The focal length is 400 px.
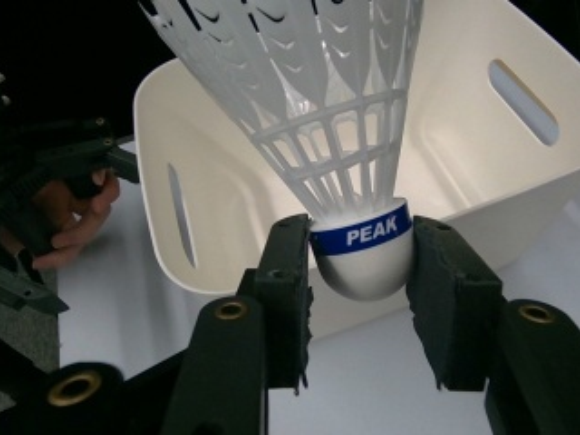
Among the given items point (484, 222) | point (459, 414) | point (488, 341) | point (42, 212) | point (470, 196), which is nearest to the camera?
point (488, 341)

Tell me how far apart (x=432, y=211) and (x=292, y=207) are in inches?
5.06

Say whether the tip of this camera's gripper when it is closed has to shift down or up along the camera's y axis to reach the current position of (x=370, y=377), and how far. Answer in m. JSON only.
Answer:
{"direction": "down", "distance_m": 0.113}

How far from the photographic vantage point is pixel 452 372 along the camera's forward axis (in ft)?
0.242

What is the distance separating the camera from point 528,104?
0.401 meters

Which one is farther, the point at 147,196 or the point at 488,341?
the point at 147,196

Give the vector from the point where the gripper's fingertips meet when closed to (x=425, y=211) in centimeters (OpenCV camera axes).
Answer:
(10.6, -1.2, 24.1)

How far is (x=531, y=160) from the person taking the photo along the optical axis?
28.4 centimetres

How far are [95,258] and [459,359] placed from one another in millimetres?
370

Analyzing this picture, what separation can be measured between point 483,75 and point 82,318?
39.3cm

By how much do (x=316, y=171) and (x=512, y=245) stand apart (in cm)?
22.7

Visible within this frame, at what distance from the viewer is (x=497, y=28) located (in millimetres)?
281

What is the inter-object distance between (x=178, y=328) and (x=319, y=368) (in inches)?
4.74

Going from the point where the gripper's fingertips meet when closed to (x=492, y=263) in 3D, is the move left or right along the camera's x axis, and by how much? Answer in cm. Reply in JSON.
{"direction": "right", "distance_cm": 13.0}

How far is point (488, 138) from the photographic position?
0.327 meters

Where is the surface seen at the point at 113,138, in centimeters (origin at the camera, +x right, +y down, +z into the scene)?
(-12.5, -5.6, 29.0)

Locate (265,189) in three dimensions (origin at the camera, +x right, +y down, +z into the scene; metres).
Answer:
(-0.023, -0.027, 0.385)

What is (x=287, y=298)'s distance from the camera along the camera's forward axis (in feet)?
0.237

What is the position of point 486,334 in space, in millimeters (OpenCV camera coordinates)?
(36, 22, 70)

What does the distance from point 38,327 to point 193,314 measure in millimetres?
1032

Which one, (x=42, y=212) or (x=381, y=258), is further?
(x=42, y=212)

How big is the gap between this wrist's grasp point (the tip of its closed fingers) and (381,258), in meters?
0.027

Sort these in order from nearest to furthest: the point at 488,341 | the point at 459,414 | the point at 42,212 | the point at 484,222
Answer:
the point at 488,341
the point at 484,222
the point at 459,414
the point at 42,212

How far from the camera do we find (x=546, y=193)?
0.201 metres

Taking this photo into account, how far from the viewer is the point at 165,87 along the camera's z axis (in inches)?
11.00

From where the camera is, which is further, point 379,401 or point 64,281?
point 64,281

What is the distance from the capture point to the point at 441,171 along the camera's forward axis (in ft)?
1.216
